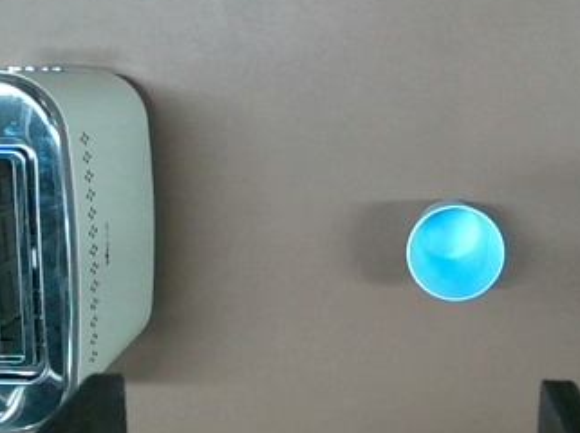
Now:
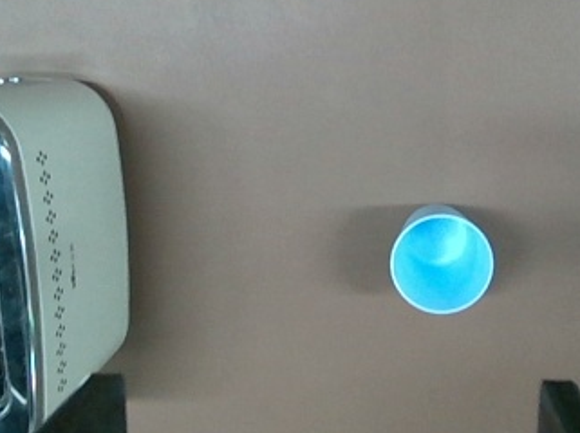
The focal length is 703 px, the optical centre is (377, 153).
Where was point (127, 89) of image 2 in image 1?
[159, 83]
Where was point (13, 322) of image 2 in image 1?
[54, 290]
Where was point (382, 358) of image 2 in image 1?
[393, 348]
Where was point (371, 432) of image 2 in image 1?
[381, 420]
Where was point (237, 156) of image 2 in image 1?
[261, 149]
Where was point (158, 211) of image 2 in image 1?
[183, 201]
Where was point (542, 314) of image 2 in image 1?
[549, 309]
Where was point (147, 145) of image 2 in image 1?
[175, 137]
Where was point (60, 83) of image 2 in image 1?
[98, 74]
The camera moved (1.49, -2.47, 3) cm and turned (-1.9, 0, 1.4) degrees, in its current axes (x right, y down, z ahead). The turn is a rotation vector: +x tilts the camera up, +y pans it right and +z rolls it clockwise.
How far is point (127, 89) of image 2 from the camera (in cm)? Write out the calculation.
Match in image 1: (159, 83)
Lens distortion: small
Without the rotation = (159, 83) rotated by (1.9, 0, -1.4) degrees = (156, 65)
Disparity in x = 156 - 127 = 29 px
Pixels from centre = 156 - 377 = -221 px
Depth = (focal length · move right - pixels from centre · move ahead) / disparity = (703 · 1.49 - (-221) · 3) / 29 = (1047.47 - (-663)) / 29 = 1710.47 / 29 = 59.0 cm
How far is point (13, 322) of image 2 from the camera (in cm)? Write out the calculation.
Match in image 1: (54, 290)
Lens distortion: small
Without the rotation = (54, 290) rotated by (1.9, 0, -1.4) degrees = (59, 274)
Disparity in y = 274 - 322 = -48 px
Pixels from centre = 274 - 153 = 121 px
Depth = (focal length · move down - pixels from centre · move ahead) / disparity = (703 · (-2.47) - 121 · 3) / (-48) = (-1736.41 - 363) / (-48) = -2099.41 / (-48) = 43.7 cm
